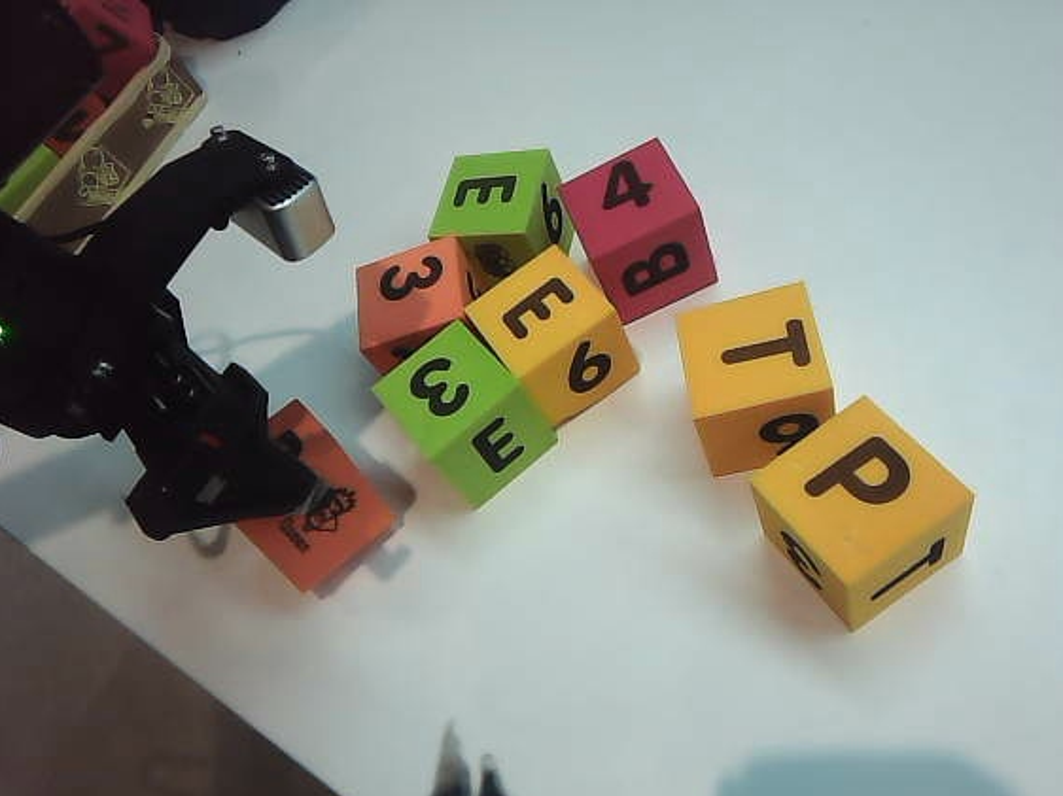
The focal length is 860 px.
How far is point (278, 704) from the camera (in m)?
0.373
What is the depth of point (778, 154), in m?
0.427
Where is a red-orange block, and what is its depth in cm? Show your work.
Location: (417, 292)
Edges: (359, 324), (473, 282)
Size in the image = sqrt((473 - 359)^2 + (324 - 282)^2) = 121 px
True size ≈ 5.5 cm
Depth = focal length * true size / size in the image = 860 * 5.5 / 121 = 39.1 cm
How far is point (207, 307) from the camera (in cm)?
51.4
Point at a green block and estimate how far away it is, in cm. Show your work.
Location: (462, 407)
Edges: (416, 350), (518, 475)
Size in the image = sqrt((518 - 416)^2 + (475 - 350)^2) = 161 px
True size ≈ 7.1 cm
Depth = focal length * true size / size in the image = 860 * 7.1 / 161 = 37.9 cm
